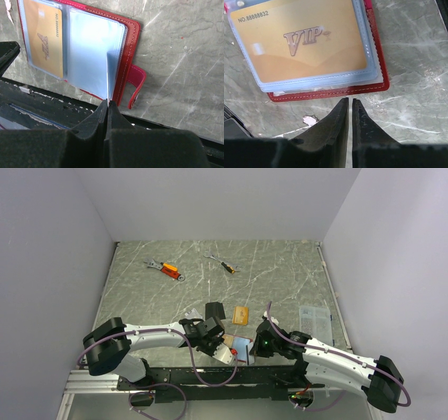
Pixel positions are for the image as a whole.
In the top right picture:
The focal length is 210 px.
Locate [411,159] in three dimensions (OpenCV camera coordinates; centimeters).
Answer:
(1.2, 1.2, 3.1)

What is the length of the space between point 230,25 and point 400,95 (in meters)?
0.14

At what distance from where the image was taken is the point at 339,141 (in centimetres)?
9.1

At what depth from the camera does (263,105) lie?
19.9cm

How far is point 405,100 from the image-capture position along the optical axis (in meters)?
0.15

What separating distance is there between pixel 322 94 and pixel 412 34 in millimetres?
80

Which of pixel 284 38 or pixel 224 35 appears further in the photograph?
pixel 224 35

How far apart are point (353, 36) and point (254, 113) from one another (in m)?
0.13

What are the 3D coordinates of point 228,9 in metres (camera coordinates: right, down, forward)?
(-0.074, -0.052, 0.151)

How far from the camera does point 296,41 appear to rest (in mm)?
140

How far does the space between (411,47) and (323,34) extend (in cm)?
5.6

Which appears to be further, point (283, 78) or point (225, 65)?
point (225, 65)

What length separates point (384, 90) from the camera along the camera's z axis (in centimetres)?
14.8

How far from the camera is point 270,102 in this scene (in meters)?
0.19

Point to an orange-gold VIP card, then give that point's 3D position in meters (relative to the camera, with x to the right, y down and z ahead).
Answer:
(300, 33), at (-0.023, -0.032, 0.137)

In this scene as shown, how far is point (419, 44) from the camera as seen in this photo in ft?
0.41

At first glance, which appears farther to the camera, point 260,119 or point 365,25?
point 260,119

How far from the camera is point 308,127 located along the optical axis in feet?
0.64
